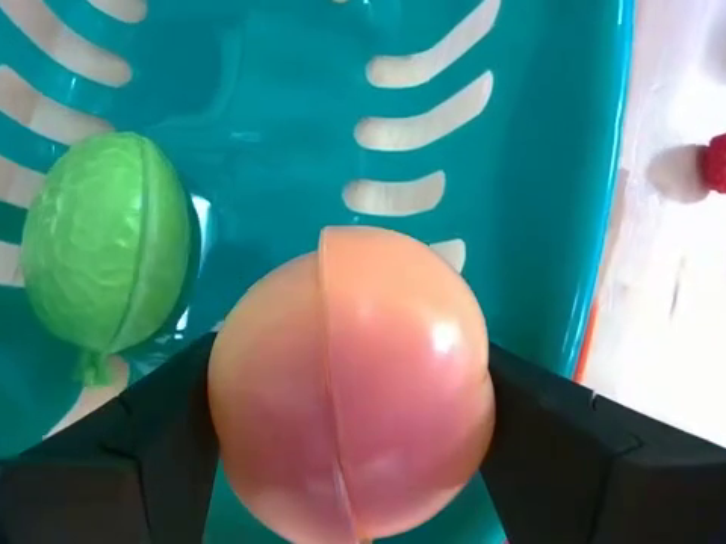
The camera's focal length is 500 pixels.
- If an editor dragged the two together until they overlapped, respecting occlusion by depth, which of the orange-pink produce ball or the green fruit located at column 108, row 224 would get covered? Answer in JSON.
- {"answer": "the green fruit"}
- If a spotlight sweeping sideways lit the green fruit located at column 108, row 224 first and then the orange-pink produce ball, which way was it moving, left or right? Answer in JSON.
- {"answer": "right"}
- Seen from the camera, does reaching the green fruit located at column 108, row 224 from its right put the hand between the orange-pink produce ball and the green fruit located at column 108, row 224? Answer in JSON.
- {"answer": "yes"}
